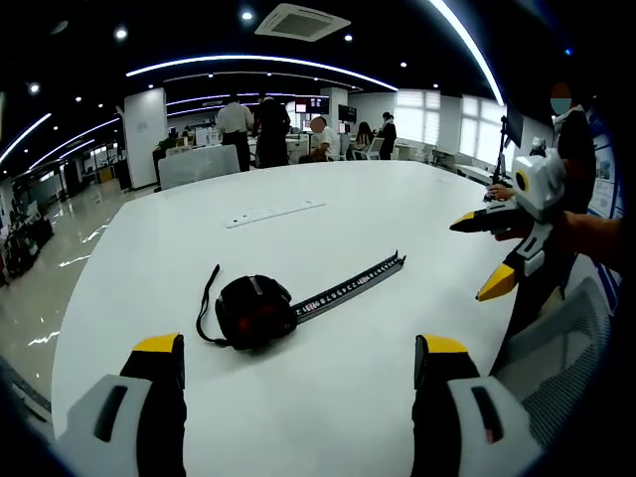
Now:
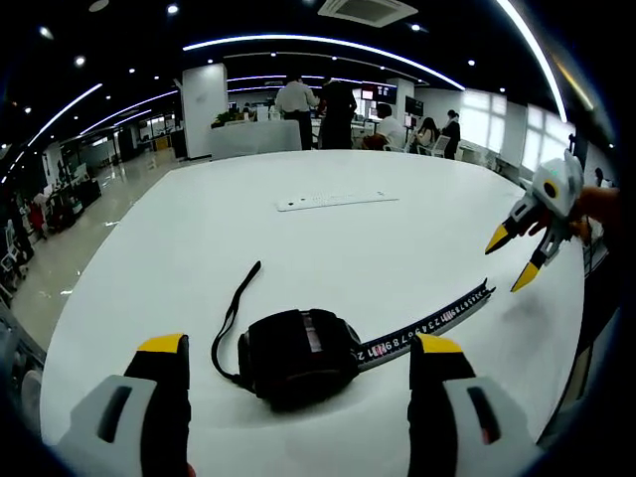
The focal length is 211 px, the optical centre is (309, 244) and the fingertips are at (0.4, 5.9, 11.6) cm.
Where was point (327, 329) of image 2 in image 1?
[268, 283]
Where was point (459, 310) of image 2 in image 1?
[373, 275]
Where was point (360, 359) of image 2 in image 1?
[298, 314]
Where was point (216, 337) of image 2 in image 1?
[198, 316]
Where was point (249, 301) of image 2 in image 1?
[216, 292]
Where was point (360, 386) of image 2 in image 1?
[302, 332]
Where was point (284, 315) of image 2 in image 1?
[243, 279]
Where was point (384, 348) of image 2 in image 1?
[314, 305]
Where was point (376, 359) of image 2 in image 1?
[309, 313]
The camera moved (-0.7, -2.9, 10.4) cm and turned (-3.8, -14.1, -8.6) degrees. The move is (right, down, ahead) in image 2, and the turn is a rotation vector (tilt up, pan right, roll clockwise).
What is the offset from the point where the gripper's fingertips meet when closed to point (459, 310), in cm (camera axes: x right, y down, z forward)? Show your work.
Match in image 1: (373, 275)
Lens distortion: too large to triangulate
Depth: about 20.1 cm
Right of the camera: about 18.5 cm
Down from the camera: about 8.2 cm
Offset = (right, down, depth) - fingertips = (18.5, 8.2, 20.1) - (0.4, 5.9, 11.6) = (18.1, 2.3, 8.5) cm
Between the fingers? no
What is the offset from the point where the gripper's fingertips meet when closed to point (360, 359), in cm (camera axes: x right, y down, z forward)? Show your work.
Match in image 1: (298, 314)
Lens distortion: too large to triangulate
Depth: about 16.8 cm
Right of the camera: about 4.7 cm
Down from the camera: about 10.5 cm
Offset = (right, down, depth) - fingertips = (4.7, 10.5, 16.8) - (0.4, 5.9, 11.6) = (4.3, 4.6, 5.2) cm
Between the fingers? no
